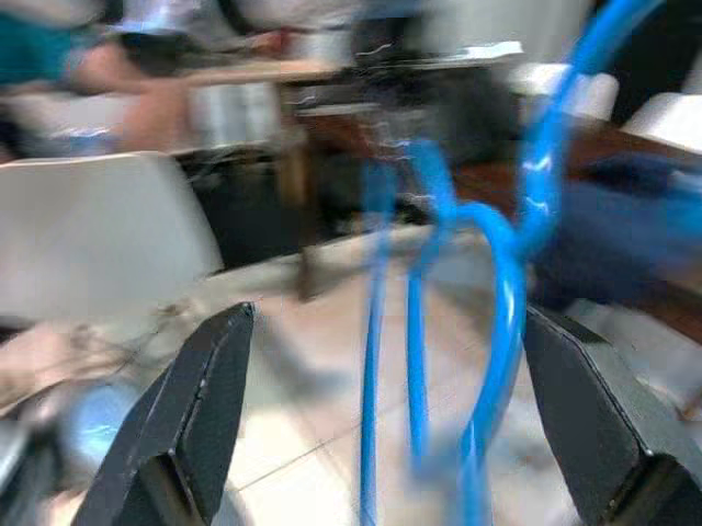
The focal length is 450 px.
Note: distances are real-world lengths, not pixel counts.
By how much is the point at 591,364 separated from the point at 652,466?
19 mm

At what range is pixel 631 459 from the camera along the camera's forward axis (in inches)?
2.62

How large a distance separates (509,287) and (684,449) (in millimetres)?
49

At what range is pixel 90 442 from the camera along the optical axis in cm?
35.6

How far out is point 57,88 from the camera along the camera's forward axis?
3.035 ft

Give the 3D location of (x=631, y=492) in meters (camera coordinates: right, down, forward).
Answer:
(0.043, 0.037, 0.068)

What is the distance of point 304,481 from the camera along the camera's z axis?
3.159ft

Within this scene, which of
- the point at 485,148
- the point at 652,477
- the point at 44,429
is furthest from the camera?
the point at 485,148

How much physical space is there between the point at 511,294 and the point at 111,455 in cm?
8.8

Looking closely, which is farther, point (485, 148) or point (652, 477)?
point (485, 148)

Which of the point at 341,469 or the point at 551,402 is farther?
the point at 341,469

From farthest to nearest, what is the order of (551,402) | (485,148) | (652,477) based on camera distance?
(485,148) → (551,402) → (652,477)

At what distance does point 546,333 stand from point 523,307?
1.3 cm

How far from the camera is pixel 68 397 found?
14.71 inches

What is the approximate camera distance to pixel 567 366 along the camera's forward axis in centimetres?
8.6

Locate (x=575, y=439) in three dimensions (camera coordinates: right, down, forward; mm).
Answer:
(42, 34, 82)

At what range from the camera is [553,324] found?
0.308 ft

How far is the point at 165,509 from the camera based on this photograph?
0.067 metres

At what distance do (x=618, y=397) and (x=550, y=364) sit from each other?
0.066 ft

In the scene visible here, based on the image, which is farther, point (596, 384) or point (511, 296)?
point (511, 296)

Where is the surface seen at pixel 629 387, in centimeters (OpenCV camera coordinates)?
(4.7, 2.2, 7.5)

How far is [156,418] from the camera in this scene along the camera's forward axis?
0.071 metres
